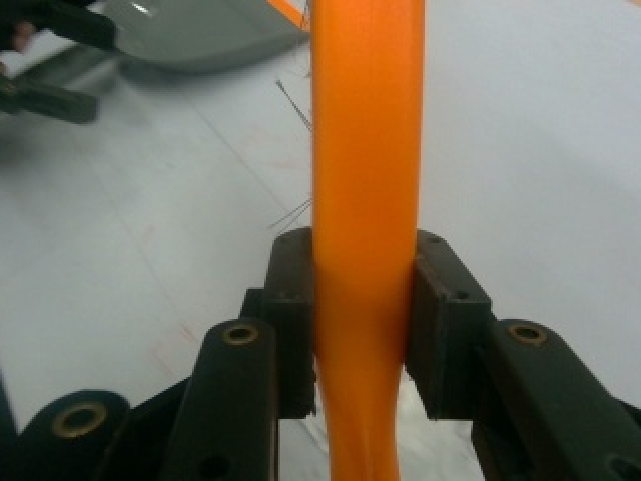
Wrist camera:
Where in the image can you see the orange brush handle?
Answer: (369, 201)
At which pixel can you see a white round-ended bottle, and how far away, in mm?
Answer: Not in view
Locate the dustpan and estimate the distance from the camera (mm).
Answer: (197, 31), 384 millimeters
